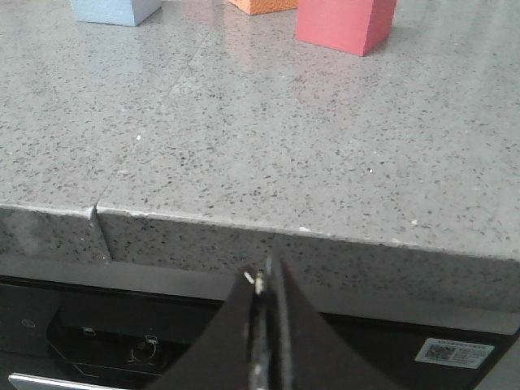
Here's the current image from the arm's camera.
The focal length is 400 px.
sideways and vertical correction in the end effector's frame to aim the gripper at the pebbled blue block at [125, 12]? left by 4.7 in and up by 3.5 in
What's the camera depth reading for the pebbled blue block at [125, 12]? 13.9 in
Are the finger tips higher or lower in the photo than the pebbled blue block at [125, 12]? lower
